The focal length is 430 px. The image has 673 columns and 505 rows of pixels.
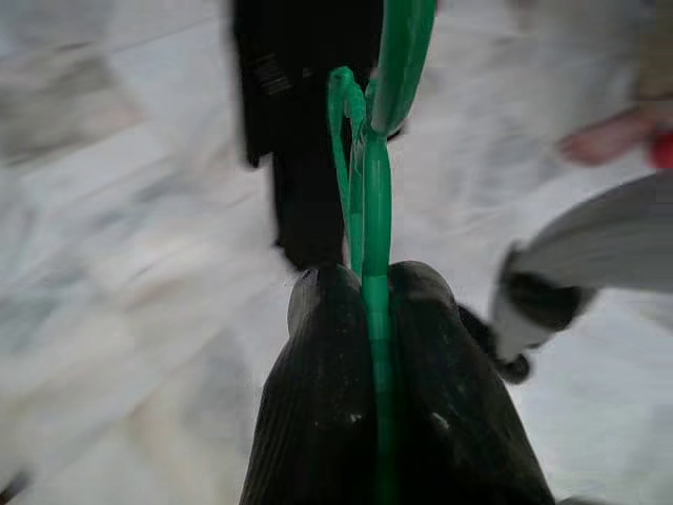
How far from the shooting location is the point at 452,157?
94.8cm

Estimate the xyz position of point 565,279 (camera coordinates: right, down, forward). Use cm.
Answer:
(21.0, 2.6, 40.1)

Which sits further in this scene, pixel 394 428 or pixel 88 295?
pixel 88 295

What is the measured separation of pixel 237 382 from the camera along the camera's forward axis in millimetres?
800

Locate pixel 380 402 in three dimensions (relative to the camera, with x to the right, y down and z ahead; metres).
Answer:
(0.006, 0.023, 0.066)

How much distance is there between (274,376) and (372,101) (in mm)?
48

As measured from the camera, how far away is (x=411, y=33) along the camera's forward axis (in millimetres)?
60

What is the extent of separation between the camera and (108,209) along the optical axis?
0.89 m

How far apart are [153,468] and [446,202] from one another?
2.511ft

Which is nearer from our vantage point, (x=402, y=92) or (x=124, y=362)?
(x=402, y=92)

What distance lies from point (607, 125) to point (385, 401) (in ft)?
3.46

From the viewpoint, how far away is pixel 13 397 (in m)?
0.80

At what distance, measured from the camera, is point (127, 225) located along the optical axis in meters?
0.88

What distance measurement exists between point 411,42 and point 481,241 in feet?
2.80

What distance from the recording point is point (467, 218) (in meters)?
0.89

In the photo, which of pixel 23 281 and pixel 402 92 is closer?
pixel 402 92

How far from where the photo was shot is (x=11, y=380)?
2.657 feet

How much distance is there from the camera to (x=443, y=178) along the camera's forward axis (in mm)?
930

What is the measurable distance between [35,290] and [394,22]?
39.51 inches

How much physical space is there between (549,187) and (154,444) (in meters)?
0.94

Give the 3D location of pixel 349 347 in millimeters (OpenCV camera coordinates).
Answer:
(1, 14, 64)
